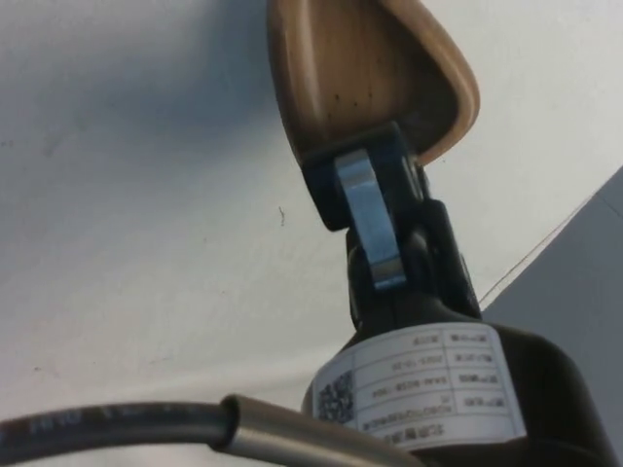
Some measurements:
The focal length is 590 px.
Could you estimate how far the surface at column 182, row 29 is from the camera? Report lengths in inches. Its depth is about 9 inches.
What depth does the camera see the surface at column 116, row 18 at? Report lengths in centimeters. 23 centimeters.
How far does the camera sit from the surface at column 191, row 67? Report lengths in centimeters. Estimated at 25 centimeters.
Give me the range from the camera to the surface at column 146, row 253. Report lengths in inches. About 13 inches.
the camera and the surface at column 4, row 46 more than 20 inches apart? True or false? false
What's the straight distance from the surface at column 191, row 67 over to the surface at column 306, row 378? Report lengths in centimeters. Estimated: 32 centimeters.
